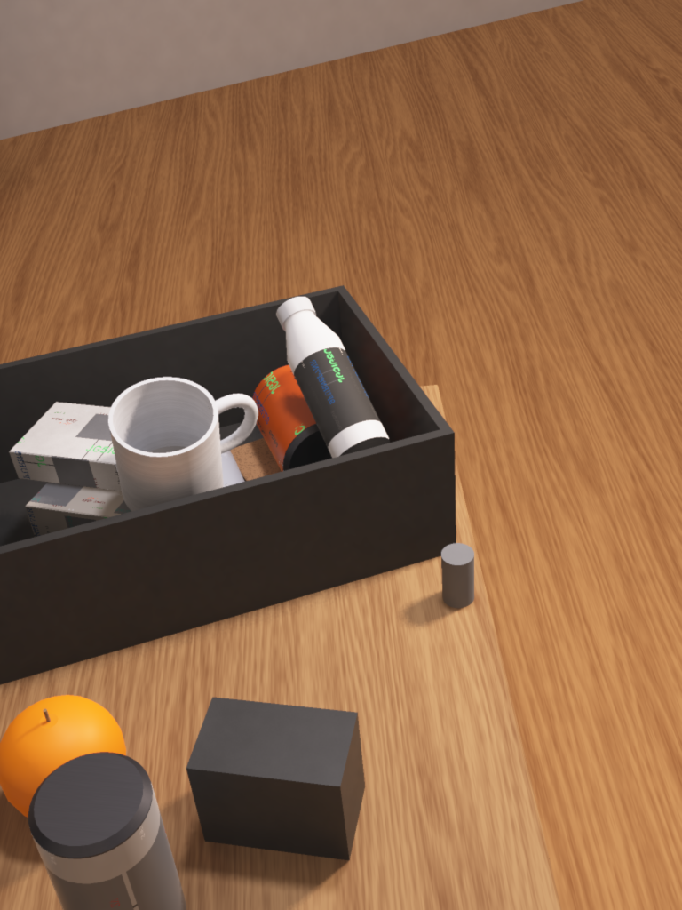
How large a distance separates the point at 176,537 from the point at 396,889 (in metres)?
0.29

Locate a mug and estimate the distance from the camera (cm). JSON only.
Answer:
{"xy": [171, 428], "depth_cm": 84.9}

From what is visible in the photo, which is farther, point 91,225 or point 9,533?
point 91,225

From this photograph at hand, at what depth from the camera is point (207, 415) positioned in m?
0.82

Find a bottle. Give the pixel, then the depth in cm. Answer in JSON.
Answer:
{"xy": [329, 381], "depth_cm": 84.4}

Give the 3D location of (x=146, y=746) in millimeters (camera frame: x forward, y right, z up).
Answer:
(757, -135, -203)

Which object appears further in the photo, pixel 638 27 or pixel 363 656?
pixel 638 27

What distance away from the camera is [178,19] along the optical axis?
11.923 ft

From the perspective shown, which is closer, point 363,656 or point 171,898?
point 171,898

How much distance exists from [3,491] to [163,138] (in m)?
2.68

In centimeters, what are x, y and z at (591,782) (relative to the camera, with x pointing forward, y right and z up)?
(142.6, 32.8, -42.8)

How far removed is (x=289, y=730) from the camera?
665 mm

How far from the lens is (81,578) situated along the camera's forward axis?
0.78 meters

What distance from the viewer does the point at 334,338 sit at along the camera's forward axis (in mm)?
868

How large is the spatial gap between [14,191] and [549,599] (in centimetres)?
221.3

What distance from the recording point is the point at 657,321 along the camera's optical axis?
233.8cm

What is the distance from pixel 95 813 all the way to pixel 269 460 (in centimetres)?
44.5

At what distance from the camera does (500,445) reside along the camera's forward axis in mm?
2026

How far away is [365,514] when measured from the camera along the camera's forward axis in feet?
2.75
